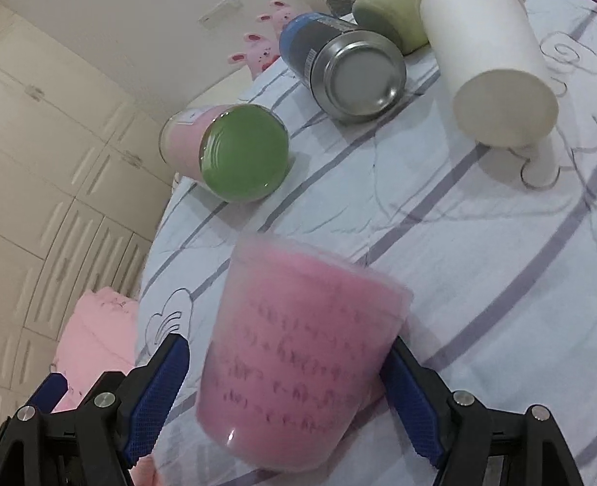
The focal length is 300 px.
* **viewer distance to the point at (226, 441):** 83 mm
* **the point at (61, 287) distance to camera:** 1286 mm
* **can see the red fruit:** no
